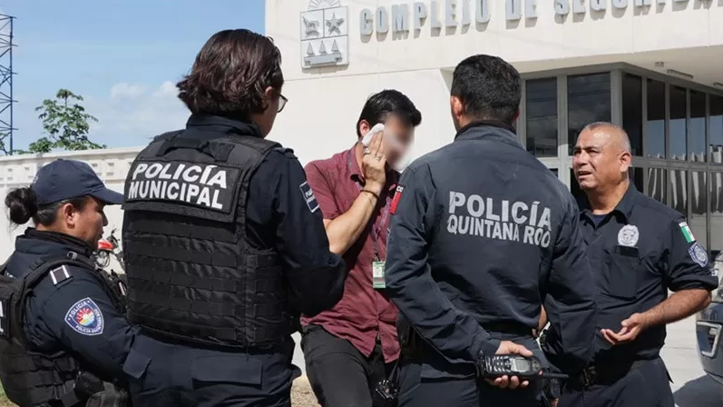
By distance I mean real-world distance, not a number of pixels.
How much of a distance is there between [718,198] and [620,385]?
1721 centimetres

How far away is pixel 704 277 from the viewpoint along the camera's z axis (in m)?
3.99

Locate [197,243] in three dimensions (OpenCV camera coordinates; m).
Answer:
(-0.50, 0.12, 2.66)

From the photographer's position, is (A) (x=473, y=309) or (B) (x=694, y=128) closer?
(A) (x=473, y=309)

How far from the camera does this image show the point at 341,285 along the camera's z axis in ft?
9.09

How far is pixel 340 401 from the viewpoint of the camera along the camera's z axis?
11.7ft

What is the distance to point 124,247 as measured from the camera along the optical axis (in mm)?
2864

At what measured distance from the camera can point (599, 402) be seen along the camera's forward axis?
3.83 meters

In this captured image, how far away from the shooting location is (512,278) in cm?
290

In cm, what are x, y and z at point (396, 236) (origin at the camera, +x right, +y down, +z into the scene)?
(12, 11, 290)

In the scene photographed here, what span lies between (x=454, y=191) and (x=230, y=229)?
0.76 m

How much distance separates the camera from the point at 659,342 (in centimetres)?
393

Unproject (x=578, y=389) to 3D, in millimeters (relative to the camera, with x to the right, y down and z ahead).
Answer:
(971, 831, 3896)

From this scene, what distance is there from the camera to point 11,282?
335cm

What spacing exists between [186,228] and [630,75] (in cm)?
1502

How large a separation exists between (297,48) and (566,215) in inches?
598

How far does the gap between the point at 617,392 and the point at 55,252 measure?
96.0 inches

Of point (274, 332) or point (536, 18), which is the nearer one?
point (274, 332)

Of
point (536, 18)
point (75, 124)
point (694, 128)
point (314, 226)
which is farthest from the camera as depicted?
point (75, 124)

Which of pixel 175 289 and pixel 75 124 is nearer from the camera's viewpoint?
pixel 175 289

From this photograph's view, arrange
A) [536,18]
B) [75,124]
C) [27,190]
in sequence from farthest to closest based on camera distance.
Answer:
[75,124] → [536,18] → [27,190]

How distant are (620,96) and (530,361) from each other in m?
13.9

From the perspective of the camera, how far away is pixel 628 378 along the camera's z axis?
12.6 ft
